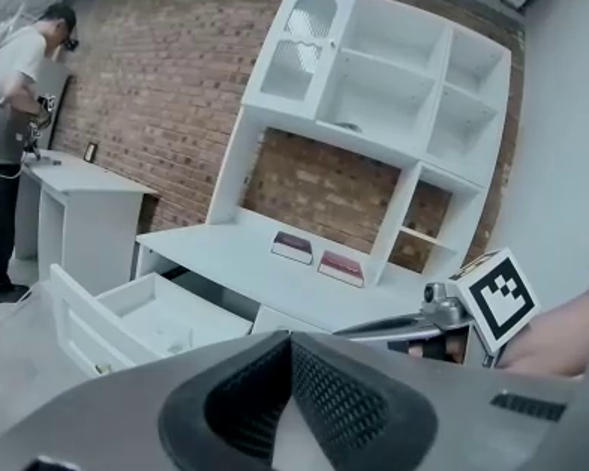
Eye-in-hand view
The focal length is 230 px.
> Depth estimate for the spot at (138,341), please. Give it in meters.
Looks like 0.285 m.
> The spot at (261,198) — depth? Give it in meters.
It's about 1.155 m away.
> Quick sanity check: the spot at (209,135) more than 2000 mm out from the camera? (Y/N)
N
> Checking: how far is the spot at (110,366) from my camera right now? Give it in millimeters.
I'd say 312 mm.
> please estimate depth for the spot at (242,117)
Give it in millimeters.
It's roughly 824 mm from the lens.
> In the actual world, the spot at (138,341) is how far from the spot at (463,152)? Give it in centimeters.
Estimated: 129.7 cm.
